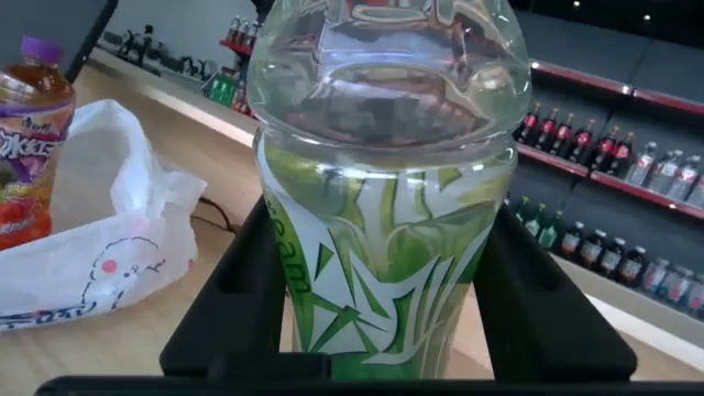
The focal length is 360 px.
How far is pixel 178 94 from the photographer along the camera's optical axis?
2.109ft

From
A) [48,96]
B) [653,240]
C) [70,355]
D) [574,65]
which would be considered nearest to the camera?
[70,355]

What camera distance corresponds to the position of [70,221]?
1.429ft

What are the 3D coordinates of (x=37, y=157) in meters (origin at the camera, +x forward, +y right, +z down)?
(0.363, -0.317, -0.042)

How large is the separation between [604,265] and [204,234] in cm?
171.4

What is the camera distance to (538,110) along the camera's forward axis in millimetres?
1922

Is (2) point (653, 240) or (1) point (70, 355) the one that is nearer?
(1) point (70, 355)

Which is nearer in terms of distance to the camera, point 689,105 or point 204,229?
point 204,229

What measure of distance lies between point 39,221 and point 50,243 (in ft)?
0.354

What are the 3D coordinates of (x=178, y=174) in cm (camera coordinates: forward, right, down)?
(45.5, -21.8, -3.1)

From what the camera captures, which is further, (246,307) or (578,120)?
(578,120)

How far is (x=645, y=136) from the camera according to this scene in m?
1.838

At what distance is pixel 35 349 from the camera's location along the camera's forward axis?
288 mm

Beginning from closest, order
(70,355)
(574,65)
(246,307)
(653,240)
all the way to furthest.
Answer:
(246,307), (70,355), (653,240), (574,65)

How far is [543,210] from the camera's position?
176.2 cm

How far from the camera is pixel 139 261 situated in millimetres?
345

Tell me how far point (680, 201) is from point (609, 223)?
27.7 cm

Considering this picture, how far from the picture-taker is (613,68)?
191.2 centimetres

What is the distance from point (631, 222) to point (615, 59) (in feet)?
2.938

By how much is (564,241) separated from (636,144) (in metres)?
0.704

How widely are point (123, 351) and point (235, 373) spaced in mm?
329

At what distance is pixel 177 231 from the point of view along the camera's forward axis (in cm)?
40.8

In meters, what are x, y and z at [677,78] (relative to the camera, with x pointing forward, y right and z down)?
(1.819, 1.667, -0.616)
